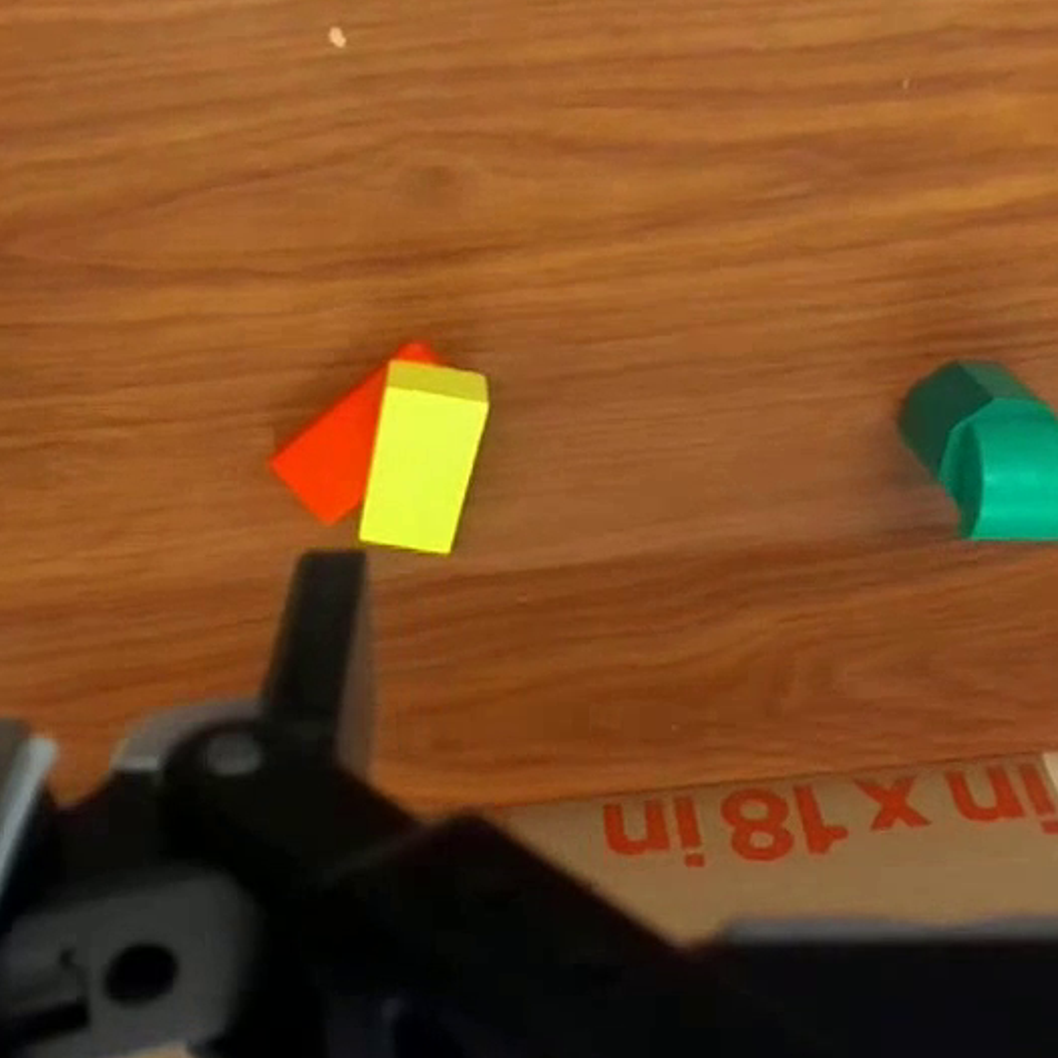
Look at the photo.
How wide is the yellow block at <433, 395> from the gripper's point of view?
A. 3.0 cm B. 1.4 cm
A
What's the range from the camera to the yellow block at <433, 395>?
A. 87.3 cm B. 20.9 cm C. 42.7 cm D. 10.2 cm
C
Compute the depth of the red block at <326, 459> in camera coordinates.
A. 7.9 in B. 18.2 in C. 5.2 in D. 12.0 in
B
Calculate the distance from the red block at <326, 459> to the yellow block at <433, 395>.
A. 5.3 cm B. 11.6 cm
A
